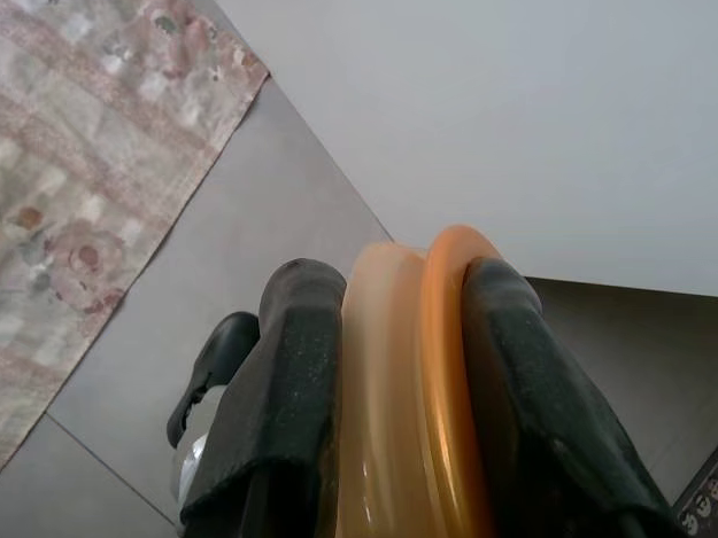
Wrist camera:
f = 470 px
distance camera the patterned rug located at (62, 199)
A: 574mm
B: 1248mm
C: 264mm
A
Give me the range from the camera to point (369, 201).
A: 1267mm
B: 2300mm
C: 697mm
C
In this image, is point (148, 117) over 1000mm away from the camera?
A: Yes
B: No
B
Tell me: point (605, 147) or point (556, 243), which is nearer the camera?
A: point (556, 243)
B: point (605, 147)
B
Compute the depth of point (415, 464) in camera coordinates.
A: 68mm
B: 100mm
A
